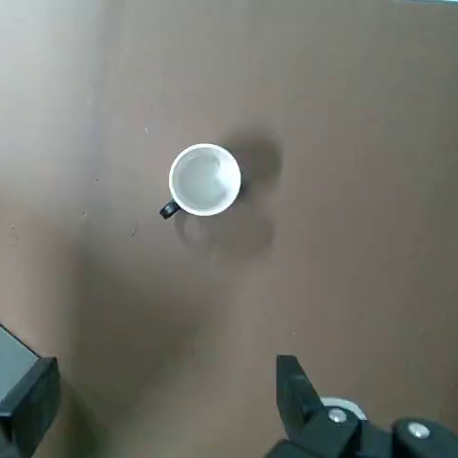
Input: Straight-line distance, gripper fingertips to the mug at [206, 178]? (Unit: cm) A rough figure will do.
Output: 44 cm
